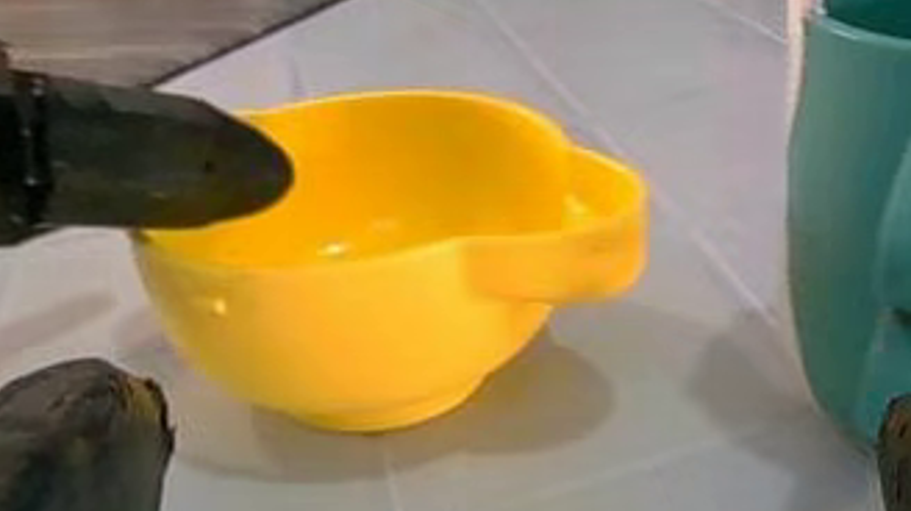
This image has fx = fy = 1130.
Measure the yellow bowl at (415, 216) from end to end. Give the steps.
Real size: about 10.4 cm
Endpoints: (200, 366), (551, 122)
Size in pixels = sqrt((551 - 200)^2 + (366 - 122)^2) = 427 px
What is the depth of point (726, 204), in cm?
36.3
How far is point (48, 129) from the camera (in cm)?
22.2
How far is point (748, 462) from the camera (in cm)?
24.9
